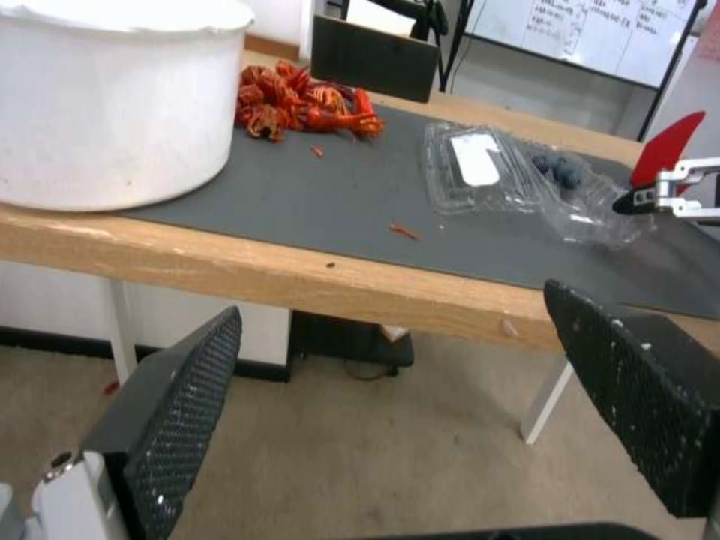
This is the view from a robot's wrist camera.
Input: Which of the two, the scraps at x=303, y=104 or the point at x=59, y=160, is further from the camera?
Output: The scraps at x=303, y=104
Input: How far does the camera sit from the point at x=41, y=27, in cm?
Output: 16.4 cm
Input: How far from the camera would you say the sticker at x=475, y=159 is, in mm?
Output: 382 mm
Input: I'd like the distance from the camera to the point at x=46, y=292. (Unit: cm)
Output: 100.7 cm
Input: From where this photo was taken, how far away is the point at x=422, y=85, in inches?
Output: 26.7 in
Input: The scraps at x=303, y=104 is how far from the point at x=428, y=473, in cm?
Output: 90.4 cm
